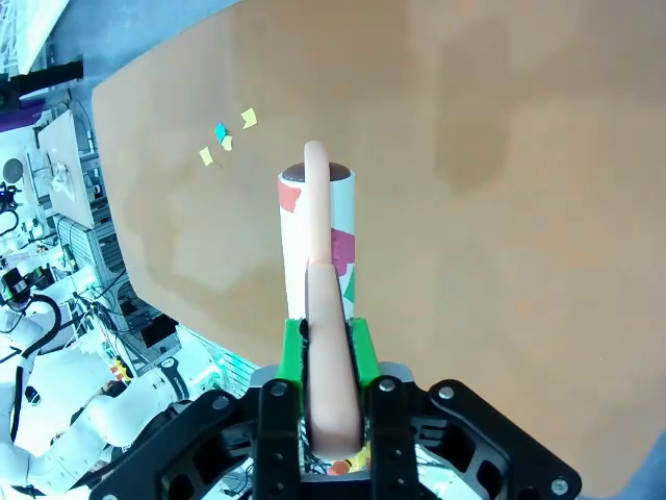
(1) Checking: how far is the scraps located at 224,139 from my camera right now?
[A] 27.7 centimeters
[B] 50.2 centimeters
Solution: [B] 50.2 centimeters
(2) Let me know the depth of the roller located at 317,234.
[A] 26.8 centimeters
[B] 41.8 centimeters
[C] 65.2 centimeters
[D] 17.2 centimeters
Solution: [D] 17.2 centimeters
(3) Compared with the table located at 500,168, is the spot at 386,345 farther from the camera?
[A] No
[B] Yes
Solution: [B] Yes
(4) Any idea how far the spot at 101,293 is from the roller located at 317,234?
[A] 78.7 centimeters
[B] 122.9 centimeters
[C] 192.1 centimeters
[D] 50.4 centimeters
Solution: [C] 192.1 centimeters
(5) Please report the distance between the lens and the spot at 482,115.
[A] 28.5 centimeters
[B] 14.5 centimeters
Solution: [A] 28.5 centimeters
